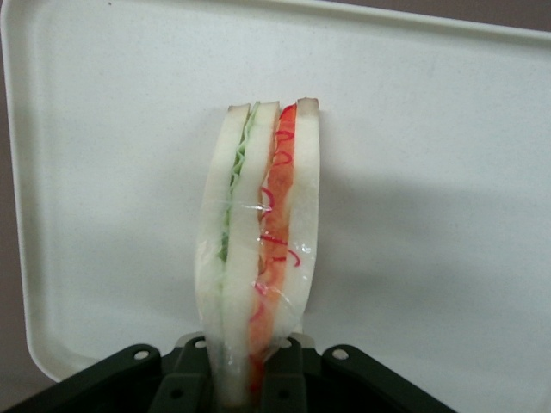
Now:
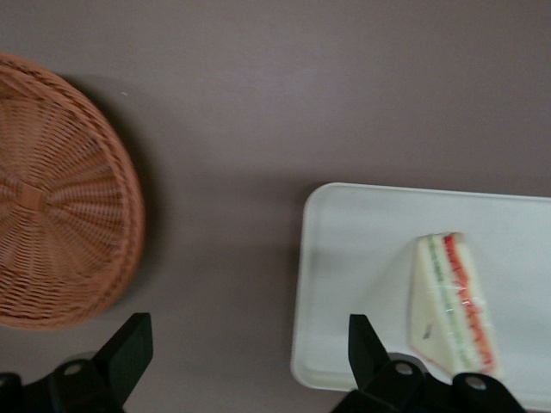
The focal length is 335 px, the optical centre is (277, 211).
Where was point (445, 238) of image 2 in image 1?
[283, 110]
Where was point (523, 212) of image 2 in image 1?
[438, 70]
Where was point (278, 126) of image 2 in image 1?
out of view
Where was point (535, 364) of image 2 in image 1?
[447, 369]
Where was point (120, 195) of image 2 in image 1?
out of view
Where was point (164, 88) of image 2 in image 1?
out of view
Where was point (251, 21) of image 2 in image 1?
out of view
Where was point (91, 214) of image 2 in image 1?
out of view
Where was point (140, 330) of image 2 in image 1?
on the gripper
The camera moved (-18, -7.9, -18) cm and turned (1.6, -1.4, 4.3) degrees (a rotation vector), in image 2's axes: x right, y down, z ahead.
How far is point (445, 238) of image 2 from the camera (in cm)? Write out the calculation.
In image 1: (283, 110)
Lens distortion: small
Corrected for the turn = (283, 110) rotated by (-1.6, 1.4, -4.3) degrees = (284, 120)
Parallax in x = 284 - 445 = -161 px
Pixels from centre = 284 - 277 = 7 px
Depth = (focal length * move right - pixels from centre * move ahead) / parallax = (335 * (-18) - 7 * (-18)) / (-161) = (-6030 - (-126)) / (-161) = -5904 / (-161) = 36.7 cm
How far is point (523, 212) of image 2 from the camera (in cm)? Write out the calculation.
In image 1: (438, 70)
Lens distortion: small
Corrected for the turn = (438, 70) rotated by (-1.6, 1.4, -4.3) degrees = (435, 67)
Parallax in y = 67 - 212 = -145 px
Pixels from centre = 67 - 211 = -144 px
Depth = (focal length * move down - pixels from centre * move ahead) / parallax = (335 * (-7.9) - (-144) * (-18)) / (-145) = (-2646.5 - 2592) / (-145) = -5238.5 / (-145) = 36.1 cm
